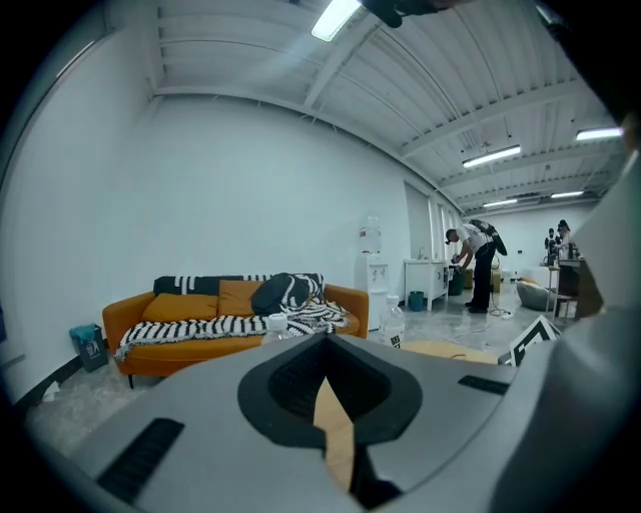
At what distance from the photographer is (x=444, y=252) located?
3.56 metres

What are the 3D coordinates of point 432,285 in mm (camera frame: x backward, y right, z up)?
(-2035, 1698, -415)

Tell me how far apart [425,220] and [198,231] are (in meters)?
4.01

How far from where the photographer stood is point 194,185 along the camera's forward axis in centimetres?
108.5

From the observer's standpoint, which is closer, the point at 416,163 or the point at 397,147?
the point at 397,147

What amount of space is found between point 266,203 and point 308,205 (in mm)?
458

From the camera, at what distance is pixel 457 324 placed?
141.8cm

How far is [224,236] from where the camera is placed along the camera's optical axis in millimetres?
1226

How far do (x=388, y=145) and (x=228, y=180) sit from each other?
254.8 cm

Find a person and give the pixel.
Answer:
(480, 267)

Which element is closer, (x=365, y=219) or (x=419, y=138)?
(x=365, y=219)

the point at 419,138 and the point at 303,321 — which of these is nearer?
the point at 303,321

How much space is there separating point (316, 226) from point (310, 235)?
0.430 ft

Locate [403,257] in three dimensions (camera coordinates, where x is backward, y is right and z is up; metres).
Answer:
(-2.429, 1.386, 0.023)

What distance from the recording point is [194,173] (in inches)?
42.39

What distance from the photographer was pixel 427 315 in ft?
6.14

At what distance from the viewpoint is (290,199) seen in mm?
1531

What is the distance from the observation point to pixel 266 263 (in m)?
1.40
